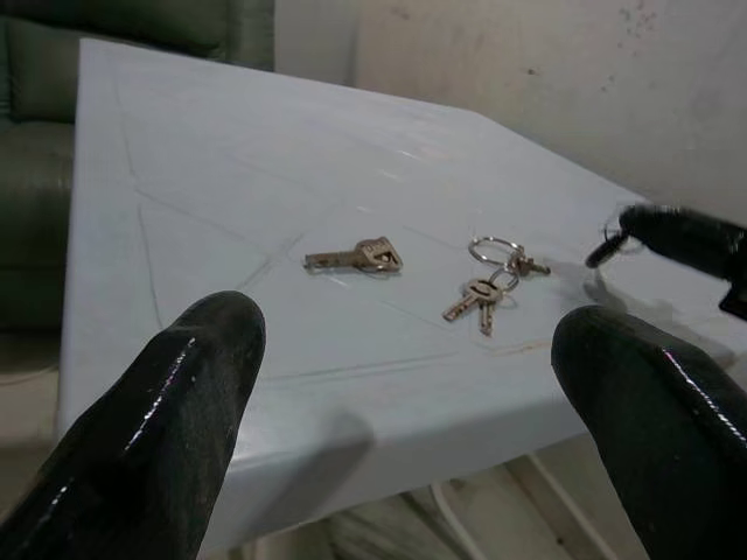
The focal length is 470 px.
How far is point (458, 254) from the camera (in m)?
0.333
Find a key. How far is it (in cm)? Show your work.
Position in the image: (375, 256)
Edges: (307, 254), (398, 254)
Size in the image = 398 - 307 = 91 px
True size ~ 5.8 cm
Distance = focal length * true size / size in the image = 470 * 5.8 / 91 = 30.0 cm
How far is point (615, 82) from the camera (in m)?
0.943
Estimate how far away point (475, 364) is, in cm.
22.5
